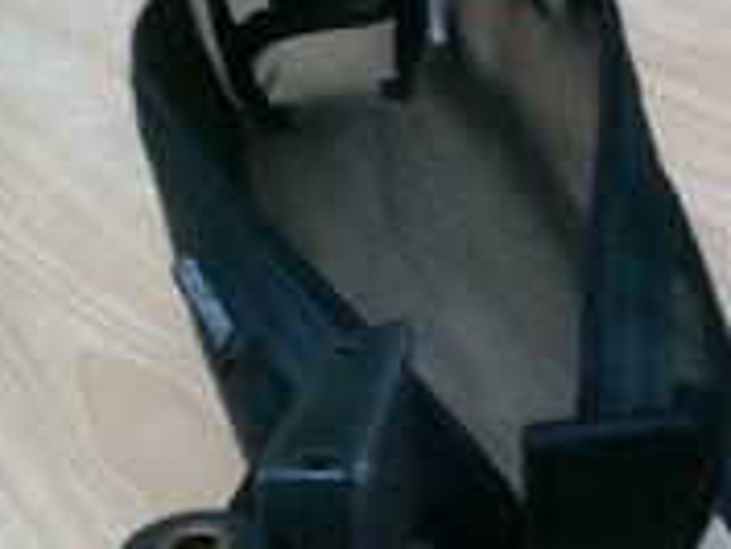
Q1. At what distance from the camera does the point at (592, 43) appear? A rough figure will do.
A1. Approximately 19 cm.

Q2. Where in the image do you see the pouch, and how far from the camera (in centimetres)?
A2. (431, 216), 25 cm

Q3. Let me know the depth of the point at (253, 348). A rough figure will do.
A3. Depth: 13 cm.

